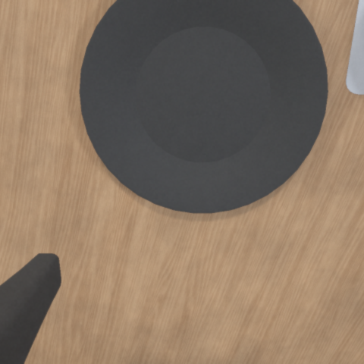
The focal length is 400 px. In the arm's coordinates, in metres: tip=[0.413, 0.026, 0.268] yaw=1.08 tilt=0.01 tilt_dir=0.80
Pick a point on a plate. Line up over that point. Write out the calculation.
Plate: pixel (203, 99)
Where the gripper would land: (202, 93)
Error right in the image ≈ 0.001 m
Error up in the image ≈ -0.005 m
Image right, in the arm's axes = (cos(yaw), sin(yaw)) = (cos(1.08), sin(1.08)) = (0.471, 0.882)
Image up, in the arm's axes = (-sin(yaw), cos(yaw)) = (-0.882, 0.471)
Move = error right × image right + error up × image up = 0.001 × (0.471, 0.882) + (-0.005) × (-0.882, 0.471) = (0.005, -0.001) m
Goal = tip + move = (0.413, 0.026) + (0.005, -0.001) = (0.418, 0.025) m
Length of the move = √(0.005² + (-0.001)²) = 0.005 m
Lined up to begin with (within 0.02 m)? 0.005 < 0.02, so yes
